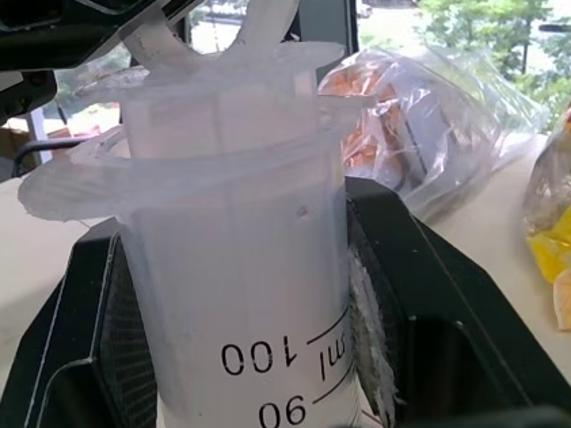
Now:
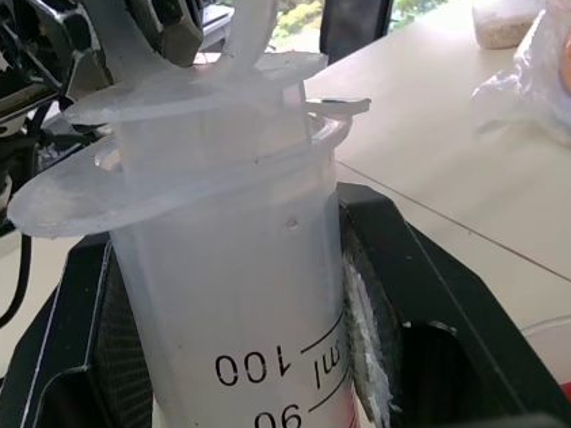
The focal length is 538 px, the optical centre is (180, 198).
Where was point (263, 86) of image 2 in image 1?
moved
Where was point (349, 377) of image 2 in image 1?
on the gripper
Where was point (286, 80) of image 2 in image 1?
moved
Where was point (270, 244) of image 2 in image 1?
moved
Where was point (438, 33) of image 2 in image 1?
hidden
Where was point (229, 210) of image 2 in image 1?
moved
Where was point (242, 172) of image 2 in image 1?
moved
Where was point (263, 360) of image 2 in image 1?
moved
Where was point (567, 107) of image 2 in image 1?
hidden
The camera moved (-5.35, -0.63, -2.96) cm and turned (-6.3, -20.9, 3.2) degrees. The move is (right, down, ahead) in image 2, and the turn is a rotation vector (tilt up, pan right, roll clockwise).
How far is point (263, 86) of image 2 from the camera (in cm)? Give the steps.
In image 1: it moved, so can't triangulate
Estimated depth ≈ 6.6 cm
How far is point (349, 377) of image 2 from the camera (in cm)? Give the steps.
In image 1: it moves with the camera, so can't triangulate
Estimated depth ≈ 8.3 cm
